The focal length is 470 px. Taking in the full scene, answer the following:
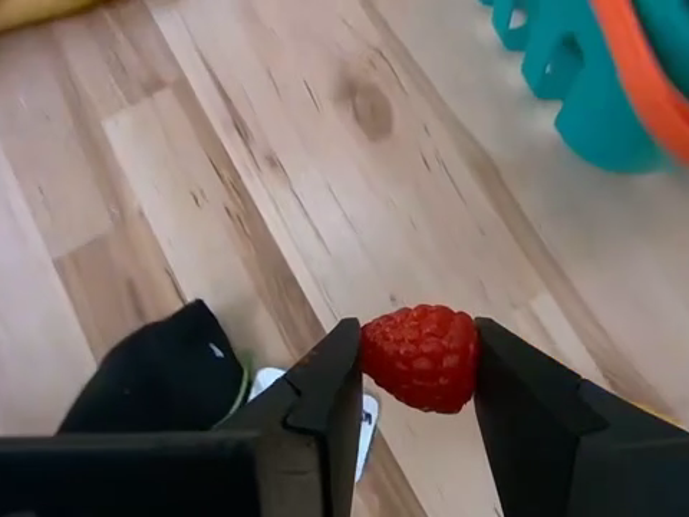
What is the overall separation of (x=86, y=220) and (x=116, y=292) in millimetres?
36

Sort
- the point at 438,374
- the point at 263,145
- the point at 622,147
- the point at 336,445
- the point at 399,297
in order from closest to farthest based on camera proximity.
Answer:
1. the point at 336,445
2. the point at 438,374
3. the point at 622,147
4. the point at 399,297
5. the point at 263,145

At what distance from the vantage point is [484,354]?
9.0 centimetres

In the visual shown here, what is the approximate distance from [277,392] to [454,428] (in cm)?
13.1

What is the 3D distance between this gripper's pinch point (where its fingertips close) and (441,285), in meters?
0.087

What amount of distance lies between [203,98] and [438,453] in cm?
18.6

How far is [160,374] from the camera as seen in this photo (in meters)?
0.186

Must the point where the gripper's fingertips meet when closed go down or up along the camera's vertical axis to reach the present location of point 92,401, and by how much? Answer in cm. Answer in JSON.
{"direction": "down", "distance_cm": 3.5}

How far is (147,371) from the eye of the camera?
186 millimetres

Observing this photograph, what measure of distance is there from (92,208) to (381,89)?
13.9 cm

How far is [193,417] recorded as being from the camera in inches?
7.17

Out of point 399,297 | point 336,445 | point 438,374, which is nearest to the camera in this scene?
point 336,445

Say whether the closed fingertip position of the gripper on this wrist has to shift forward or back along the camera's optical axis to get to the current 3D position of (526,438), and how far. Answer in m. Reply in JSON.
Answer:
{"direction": "back", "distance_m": 0.036}

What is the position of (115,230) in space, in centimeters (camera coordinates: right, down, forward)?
(-9.9, -1.2, 21.1)

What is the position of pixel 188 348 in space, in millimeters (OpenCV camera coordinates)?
(-61, 35, 187)

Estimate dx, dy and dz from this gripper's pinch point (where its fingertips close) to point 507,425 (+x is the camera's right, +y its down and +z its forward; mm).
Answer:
(10, 9, -29)

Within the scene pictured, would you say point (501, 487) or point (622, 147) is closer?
point (501, 487)

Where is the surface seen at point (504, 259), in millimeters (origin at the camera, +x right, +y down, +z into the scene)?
(68, 0, 191)

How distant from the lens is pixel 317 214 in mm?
203

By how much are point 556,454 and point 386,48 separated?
20.0cm

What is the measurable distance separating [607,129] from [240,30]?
171 mm

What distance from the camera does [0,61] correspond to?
0.235m

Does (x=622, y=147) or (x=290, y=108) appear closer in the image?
(x=622, y=147)

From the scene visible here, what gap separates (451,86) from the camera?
21.0 centimetres

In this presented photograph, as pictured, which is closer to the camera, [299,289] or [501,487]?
[501,487]

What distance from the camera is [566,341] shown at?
18.2cm

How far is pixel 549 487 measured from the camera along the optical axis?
0.212 ft
